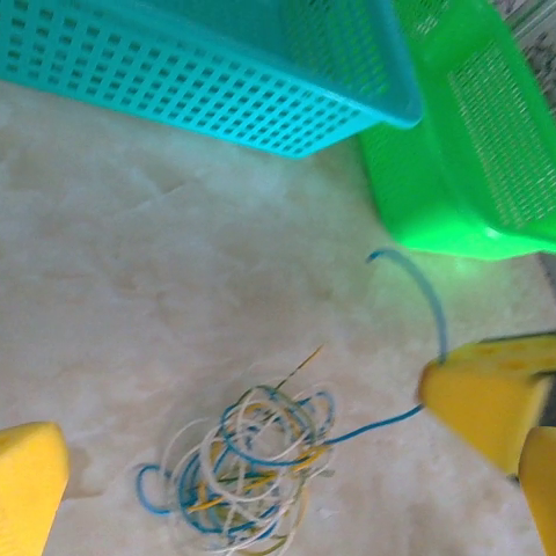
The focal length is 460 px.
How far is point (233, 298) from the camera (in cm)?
30.5
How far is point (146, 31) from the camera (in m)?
0.23
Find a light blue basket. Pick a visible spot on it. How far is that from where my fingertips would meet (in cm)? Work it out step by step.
Where the fingertips would meet: pixel (293, 448), depth ≈ 9.4 cm
Light blue basket: pixel (286, 78), depth ≈ 25.5 cm
Ahead = object depth − fingertip depth = 25.5 − 9.4 = 16.1 cm
Right of the fingertips ≈ -0.3 cm
Down from the fingertips ≈ -14.9 cm
Distance = √(ahead² + right² + down²) = √(16.1² + (-0.3)² + (-14.9)²) = 21.9 cm
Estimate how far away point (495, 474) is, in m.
0.39
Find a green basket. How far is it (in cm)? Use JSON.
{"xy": [478, 182], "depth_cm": 55.4}
